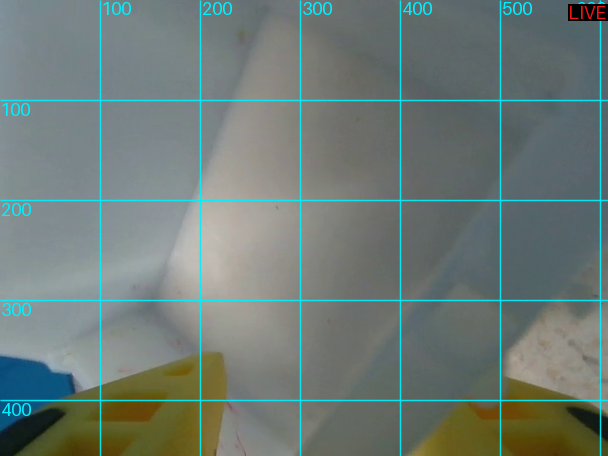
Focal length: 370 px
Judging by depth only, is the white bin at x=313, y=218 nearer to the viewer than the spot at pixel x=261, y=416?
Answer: Yes
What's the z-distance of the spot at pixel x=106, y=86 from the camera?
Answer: 103 mm
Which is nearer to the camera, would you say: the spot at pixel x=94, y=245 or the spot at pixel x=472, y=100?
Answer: The spot at pixel x=472, y=100
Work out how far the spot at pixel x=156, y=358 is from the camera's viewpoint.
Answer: 154 mm
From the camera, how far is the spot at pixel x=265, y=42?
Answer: 135 mm
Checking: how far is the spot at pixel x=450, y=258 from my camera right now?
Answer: 112 mm
